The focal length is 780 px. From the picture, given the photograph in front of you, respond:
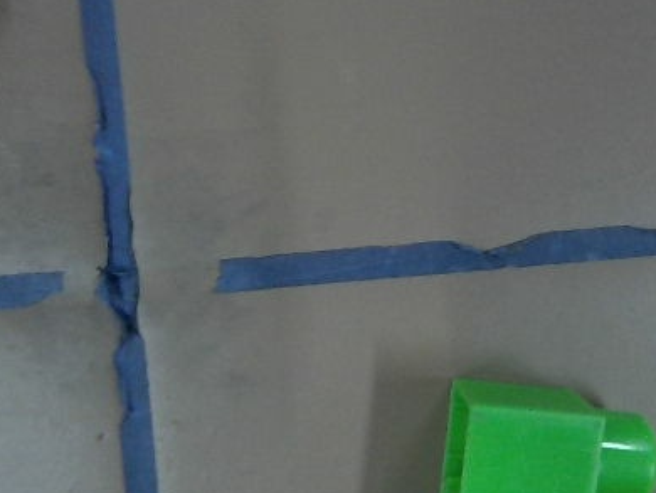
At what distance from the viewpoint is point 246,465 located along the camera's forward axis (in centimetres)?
24.1

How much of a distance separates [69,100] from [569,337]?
0.167 m

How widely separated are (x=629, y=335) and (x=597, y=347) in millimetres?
11

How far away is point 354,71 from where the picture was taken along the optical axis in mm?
233

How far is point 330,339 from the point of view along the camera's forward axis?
0.781ft

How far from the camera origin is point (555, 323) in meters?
0.236

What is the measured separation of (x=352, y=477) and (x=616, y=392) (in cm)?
8.6

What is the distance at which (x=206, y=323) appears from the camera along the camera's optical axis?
23.9 cm

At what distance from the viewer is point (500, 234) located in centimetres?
23.5

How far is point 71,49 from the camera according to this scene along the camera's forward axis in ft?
0.769

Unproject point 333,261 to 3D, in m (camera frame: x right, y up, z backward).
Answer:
(0.002, -0.005, -0.236)

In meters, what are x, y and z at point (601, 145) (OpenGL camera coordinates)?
(0.083, 0.031, -0.233)

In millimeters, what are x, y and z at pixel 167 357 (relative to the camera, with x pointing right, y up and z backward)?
(-49, -34, -239)

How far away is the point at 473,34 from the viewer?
232 millimetres

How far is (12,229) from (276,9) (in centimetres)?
10.3

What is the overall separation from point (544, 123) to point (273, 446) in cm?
12.9

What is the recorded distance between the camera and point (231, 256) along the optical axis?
9.34 inches

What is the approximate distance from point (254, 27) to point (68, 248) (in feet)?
0.283
